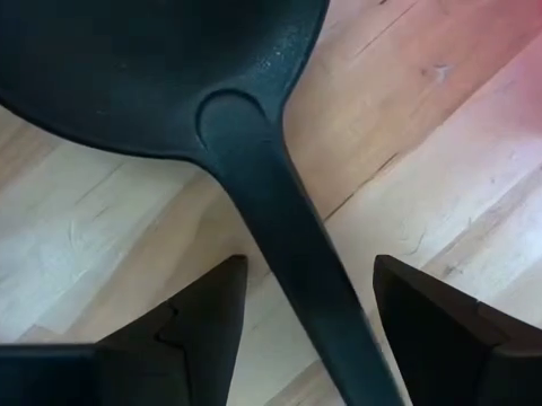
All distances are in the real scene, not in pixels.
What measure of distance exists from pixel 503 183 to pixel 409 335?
0.061 meters

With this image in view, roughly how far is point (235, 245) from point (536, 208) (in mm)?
96

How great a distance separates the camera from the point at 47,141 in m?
0.092

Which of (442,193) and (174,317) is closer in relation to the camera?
(174,317)

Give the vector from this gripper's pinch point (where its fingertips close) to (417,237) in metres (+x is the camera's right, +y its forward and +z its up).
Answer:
(0.034, 0.005, 0.009)

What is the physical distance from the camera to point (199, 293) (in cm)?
7.8

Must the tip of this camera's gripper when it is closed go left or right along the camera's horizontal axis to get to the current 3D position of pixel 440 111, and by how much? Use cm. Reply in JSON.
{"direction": "right", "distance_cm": 3.6}

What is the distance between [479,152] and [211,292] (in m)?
0.086

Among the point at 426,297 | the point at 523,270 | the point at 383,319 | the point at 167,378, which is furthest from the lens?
the point at 523,270

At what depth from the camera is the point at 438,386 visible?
0.233ft

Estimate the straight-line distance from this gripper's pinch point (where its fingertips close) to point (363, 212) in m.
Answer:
0.023

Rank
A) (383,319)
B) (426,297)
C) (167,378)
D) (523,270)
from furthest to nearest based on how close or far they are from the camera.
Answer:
(523,270), (383,319), (426,297), (167,378)

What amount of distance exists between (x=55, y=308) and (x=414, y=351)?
0.322 ft

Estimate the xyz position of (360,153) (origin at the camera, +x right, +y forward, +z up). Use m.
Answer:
(0.025, 0.103, 0.014)

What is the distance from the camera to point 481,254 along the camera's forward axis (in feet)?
0.388

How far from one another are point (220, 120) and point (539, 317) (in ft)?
0.436

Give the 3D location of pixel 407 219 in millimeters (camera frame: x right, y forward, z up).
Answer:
(42, 111, -5)

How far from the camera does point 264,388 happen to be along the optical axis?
12.7 centimetres

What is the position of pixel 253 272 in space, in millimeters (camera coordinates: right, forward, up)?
(-5, 110, -21)

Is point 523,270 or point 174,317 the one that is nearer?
point 174,317

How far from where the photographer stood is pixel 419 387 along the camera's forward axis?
79mm

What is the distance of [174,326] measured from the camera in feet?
0.210

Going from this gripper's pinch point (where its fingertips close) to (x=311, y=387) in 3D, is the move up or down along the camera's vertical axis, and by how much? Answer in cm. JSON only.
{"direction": "down", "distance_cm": 4.6}

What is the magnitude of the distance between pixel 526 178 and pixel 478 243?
24 millimetres

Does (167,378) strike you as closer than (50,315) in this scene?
Yes

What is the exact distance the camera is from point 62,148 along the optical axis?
9.3 cm

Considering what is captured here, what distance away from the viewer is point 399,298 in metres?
0.088
